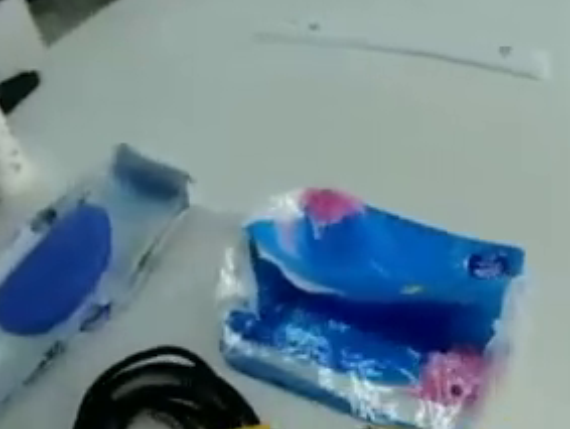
Point (309, 218) is at a depth of 23.0cm.
Looking through the camera, point (117, 57) is about 50.2cm away.
Going straight from point (246, 57) to point (315, 427) covers 35.7cm.
The camera is separated from point (127, 55) by 49.6cm.
The distance between the lens and point (307, 353) is 19.0cm.
Along the optical axis, point (246, 57) lies beyond point (315, 427) by 24.4cm.
